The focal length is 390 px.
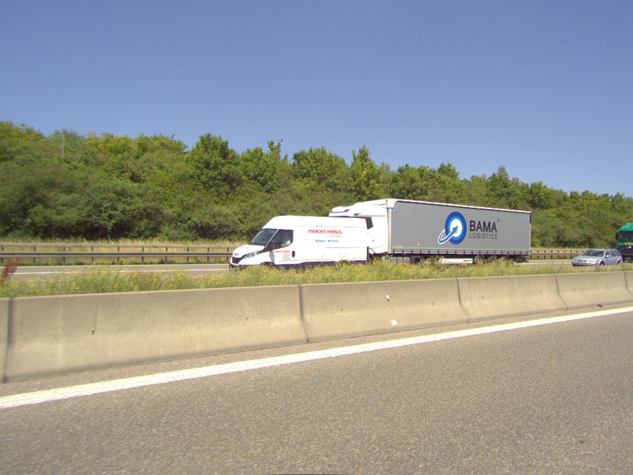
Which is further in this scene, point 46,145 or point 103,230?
point 46,145

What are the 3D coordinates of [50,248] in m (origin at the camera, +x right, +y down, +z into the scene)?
(-14.11, 0.56, 20.37)

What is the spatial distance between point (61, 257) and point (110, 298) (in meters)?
20.2

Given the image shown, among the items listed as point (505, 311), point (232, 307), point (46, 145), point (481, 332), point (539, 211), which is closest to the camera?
point (232, 307)

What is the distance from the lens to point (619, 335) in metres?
6.53

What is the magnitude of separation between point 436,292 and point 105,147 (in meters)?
42.1

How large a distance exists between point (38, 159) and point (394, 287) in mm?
36557

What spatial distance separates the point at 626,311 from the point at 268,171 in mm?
38344

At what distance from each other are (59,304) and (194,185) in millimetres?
35952

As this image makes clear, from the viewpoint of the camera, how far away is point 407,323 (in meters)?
6.64

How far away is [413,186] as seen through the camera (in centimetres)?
5553

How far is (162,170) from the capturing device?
38.8m

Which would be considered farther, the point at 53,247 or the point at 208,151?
the point at 208,151

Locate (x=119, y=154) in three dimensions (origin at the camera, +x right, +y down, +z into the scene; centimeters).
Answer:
(-1954, -793, 3823)

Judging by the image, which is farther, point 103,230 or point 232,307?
point 103,230

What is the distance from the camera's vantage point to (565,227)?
6483 cm

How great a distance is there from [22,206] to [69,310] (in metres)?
30.9

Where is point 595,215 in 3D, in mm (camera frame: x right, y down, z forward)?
(49458, -3714, 70219)

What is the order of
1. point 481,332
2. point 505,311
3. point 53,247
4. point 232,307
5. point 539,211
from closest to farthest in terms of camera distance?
point 232,307 < point 481,332 < point 505,311 < point 53,247 < point 539,211

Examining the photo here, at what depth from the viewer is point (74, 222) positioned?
96.8 feet

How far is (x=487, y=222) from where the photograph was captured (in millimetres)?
27130

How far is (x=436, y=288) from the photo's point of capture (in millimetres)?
7379

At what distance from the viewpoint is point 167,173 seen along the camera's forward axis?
3742 cm
